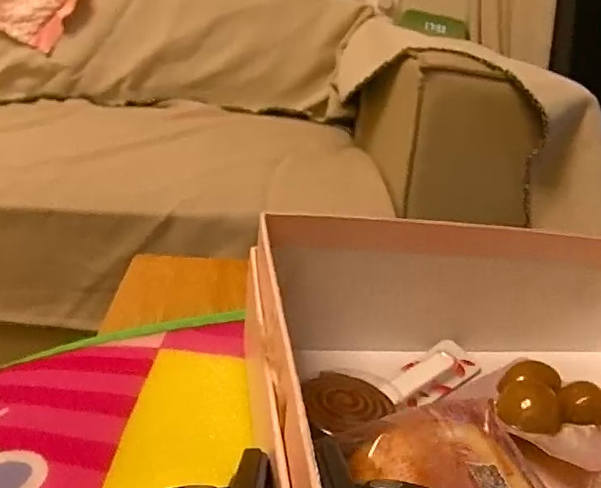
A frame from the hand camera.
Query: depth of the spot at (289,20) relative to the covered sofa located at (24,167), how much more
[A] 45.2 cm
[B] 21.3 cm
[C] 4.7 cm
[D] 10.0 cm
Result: [A] 45.2 cm
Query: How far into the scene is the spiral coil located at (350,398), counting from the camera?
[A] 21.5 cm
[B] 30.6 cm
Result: [A] 21.5 cm
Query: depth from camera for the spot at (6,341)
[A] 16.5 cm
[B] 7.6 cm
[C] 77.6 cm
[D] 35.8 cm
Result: [C] 77.6 cm
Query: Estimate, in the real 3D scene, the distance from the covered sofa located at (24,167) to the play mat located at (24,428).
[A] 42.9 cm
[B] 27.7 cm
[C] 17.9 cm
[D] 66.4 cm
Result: [D] 66.4 cm
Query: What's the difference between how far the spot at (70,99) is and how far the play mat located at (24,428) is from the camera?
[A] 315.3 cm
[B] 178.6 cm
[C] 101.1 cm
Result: [C] 101.1 cm
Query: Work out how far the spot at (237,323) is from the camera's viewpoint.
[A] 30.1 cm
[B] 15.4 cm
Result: [A] 30.1 cm
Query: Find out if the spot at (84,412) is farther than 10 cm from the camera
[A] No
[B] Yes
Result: [B] Yes
